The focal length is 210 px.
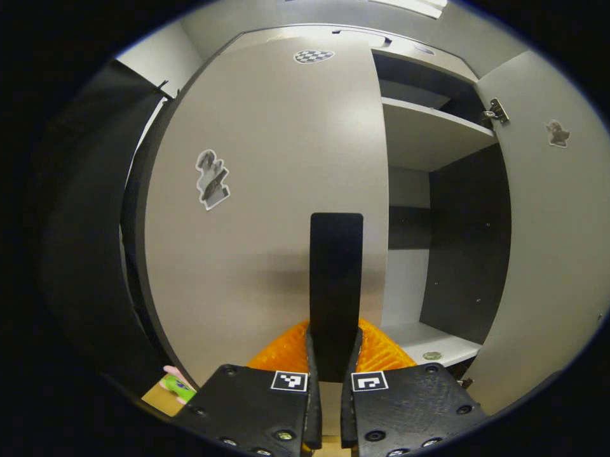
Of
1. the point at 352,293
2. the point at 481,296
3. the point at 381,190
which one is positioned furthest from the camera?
the point at 481,296

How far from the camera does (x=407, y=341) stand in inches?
13.30

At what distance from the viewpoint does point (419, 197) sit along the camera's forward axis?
430 millimetres

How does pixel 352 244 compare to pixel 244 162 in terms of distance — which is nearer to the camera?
pixel 352 244

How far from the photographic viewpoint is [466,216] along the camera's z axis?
0.989ft

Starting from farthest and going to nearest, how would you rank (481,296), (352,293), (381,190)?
(481,296) > (381,190) > (352,293)

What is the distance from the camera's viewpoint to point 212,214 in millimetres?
169

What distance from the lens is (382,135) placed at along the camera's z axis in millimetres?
165

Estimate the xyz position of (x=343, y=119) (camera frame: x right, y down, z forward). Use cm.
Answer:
(3.3, -12.0, 16.8)

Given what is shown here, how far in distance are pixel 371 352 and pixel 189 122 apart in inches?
11.29

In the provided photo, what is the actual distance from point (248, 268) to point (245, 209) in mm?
56

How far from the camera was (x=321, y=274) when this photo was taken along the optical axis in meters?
0.110

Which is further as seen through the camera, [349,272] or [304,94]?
[304,94]

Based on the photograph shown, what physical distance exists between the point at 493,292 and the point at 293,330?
1.087 ft

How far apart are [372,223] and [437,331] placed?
414mm

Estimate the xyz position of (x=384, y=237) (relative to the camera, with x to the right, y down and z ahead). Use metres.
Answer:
(0.067, 0.008, 0.162)

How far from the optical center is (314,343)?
10.8 cm

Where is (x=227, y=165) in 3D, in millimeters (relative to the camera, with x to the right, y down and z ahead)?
(-73, -65, 170)

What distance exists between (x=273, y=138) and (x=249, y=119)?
0.131 ft

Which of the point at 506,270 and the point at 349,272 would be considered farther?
the point at 506,270

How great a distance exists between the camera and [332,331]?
0.108 metres

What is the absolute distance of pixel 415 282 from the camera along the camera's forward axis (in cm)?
43.9

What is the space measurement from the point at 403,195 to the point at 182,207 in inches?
17.38
